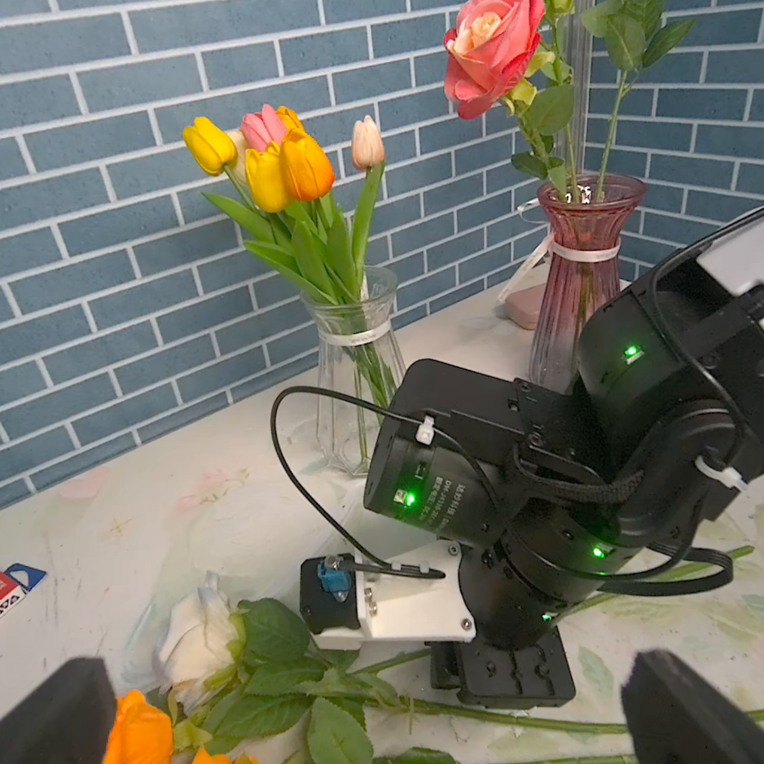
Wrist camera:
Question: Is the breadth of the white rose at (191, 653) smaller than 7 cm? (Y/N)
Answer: Y

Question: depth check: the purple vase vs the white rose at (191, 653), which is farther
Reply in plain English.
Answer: The purple vase is deeper.

